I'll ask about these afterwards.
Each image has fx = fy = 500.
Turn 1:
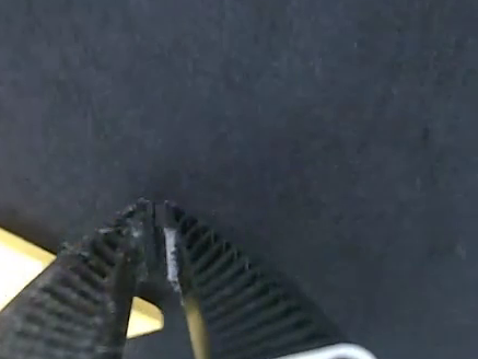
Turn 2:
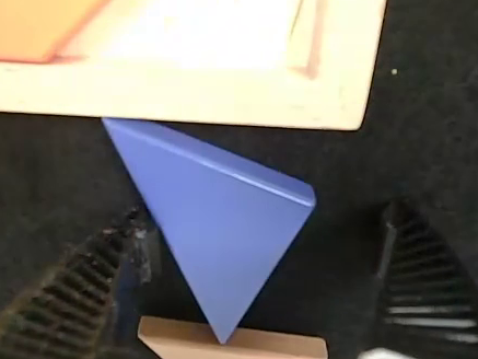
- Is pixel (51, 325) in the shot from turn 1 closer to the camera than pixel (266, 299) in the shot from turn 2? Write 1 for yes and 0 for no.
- 1
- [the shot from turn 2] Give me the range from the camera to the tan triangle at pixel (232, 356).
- 5.3 inches
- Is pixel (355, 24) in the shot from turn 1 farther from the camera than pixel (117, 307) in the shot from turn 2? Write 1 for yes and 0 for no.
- 1
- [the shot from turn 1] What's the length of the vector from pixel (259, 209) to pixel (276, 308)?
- 1.5 inches
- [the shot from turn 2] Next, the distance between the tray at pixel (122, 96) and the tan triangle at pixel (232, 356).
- 3.0 inches
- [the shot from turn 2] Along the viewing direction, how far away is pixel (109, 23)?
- 3.7 inches
